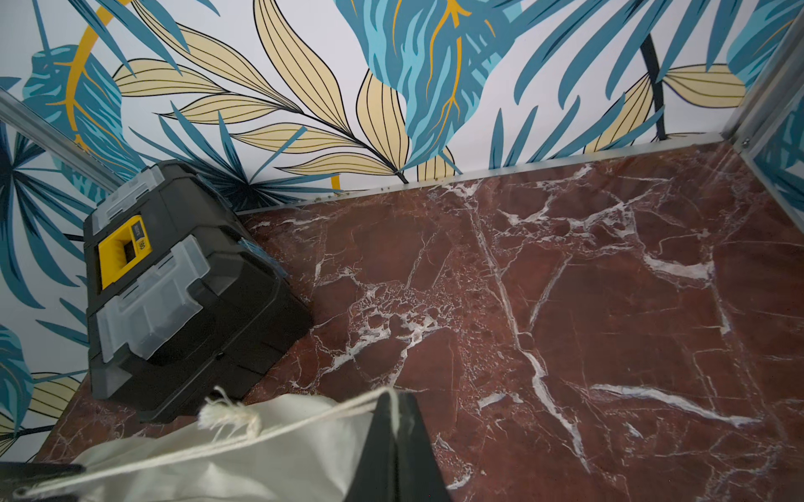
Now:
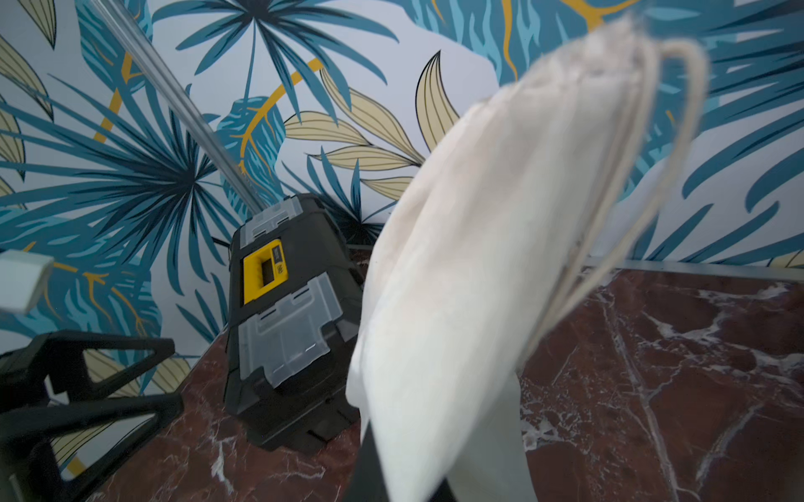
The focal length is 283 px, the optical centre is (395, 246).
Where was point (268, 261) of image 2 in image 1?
[130, 241]
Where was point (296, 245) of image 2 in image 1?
[158, 215]
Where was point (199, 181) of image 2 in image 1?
[20, 168]
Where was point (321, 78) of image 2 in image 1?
[137, 12]
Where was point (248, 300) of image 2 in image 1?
[106, 285]
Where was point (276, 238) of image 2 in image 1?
[135, 214]
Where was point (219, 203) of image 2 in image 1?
[63, 192]
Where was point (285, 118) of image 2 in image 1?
[112, 71]
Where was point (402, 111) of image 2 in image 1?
[247, 47]
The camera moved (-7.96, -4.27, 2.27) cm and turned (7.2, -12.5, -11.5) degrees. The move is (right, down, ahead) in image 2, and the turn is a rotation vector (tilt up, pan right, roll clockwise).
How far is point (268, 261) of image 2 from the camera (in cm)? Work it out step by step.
In image 1: (130, 241)
Lens distortion: small
Without the rotation = (130, 241) rotated by (-7.2, 12.5, 11.5) degrees = (230, 235)
Disparity in x = 230 - 268 = -38 px
Pixels from centre = 230 - 395 = -165 px
Depth = (focal length * move right - pixels from centre * move ahead) / disparity = (283 * (-7.96) - (-165) * 2.27) / (-38) = (-2252.68 - (-374.55)) / (-38) = -1878.13 / (-38) = 49.4 cm
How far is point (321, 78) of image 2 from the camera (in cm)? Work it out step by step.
In image 1: (137, 12)
Lens distortion: small, but non-square pixels can throw off triangulation
Estimated depth ~ 47.8 cm
